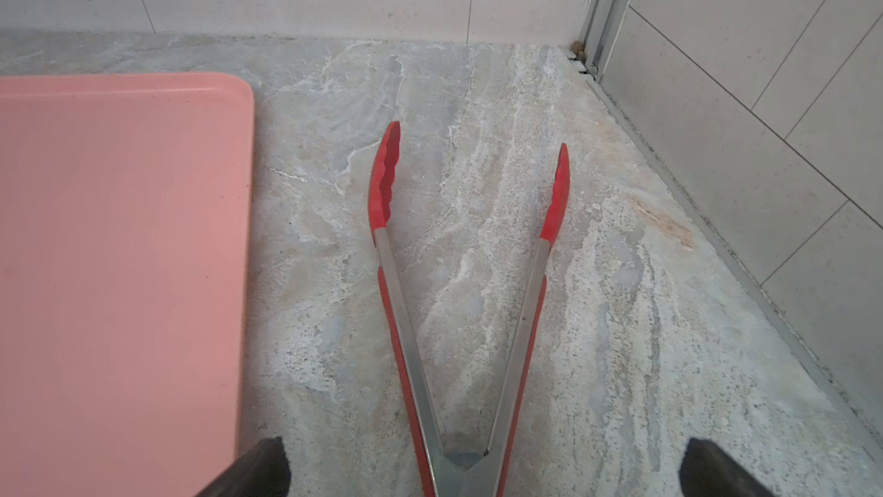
How far do I shift left or right to line up with the flat pink tray at (78, 250), in cm?
Answer:
left 20.0
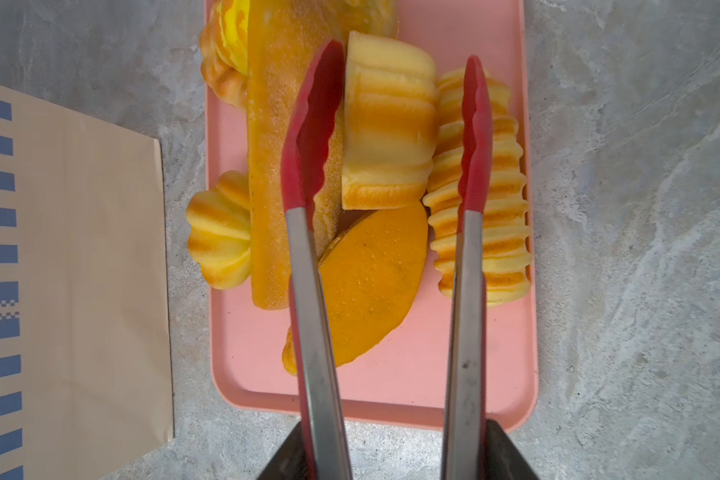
How far do I shift left or right to line up with the tray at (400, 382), in cm?
Answer:
right 0.7
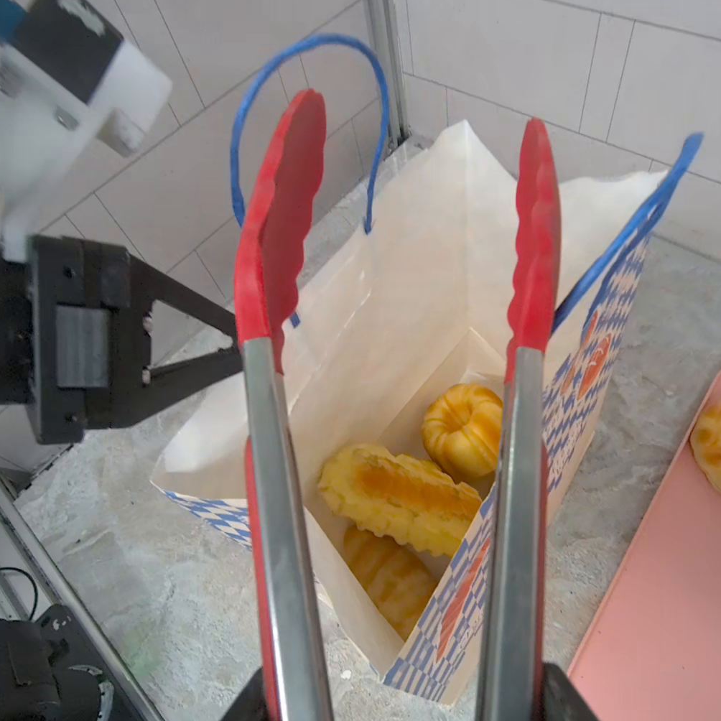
How far do I shift left or right to line up with the striped roll at (389, 579), in cm?
Answer:
left 0.9
